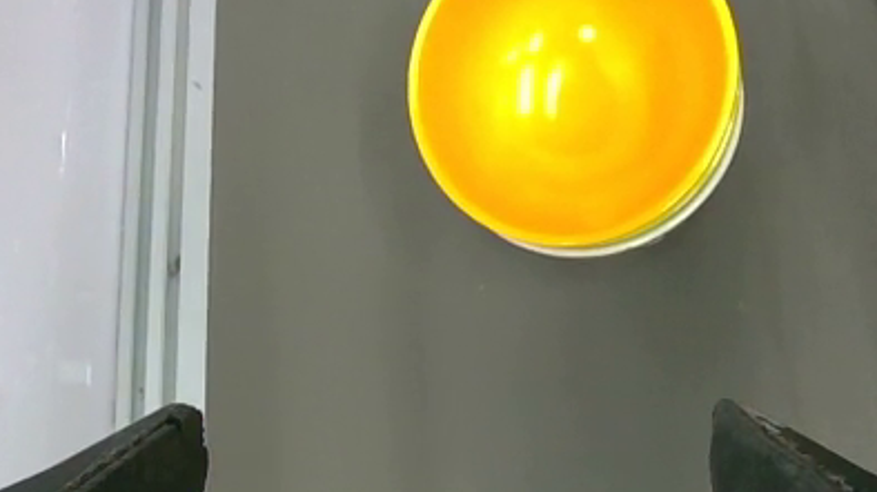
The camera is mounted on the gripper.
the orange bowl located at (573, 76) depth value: 317 mm
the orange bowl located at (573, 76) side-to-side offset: 43 mm right
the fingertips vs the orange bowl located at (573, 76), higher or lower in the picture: lower
